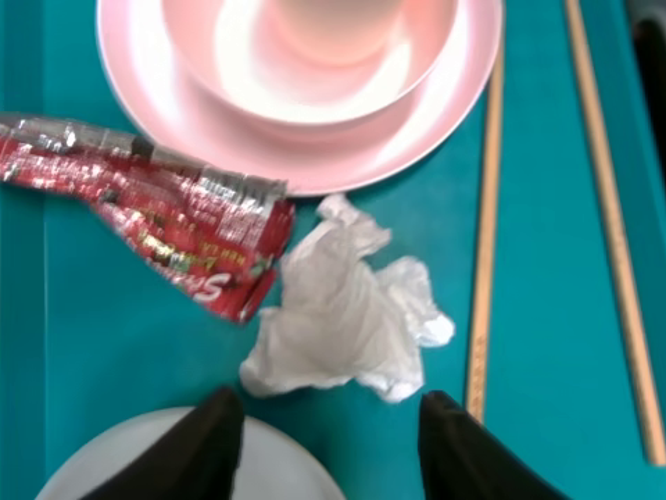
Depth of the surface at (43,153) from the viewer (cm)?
Around 18.2cm.
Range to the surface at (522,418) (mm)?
The depth is 198mm.
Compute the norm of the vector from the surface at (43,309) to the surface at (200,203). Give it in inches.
It comes to 3.6in.
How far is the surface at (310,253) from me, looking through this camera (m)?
I'd estimate 0.163m.
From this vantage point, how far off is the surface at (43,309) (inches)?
About 8.0in from the camera.
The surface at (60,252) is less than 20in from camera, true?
Yes.
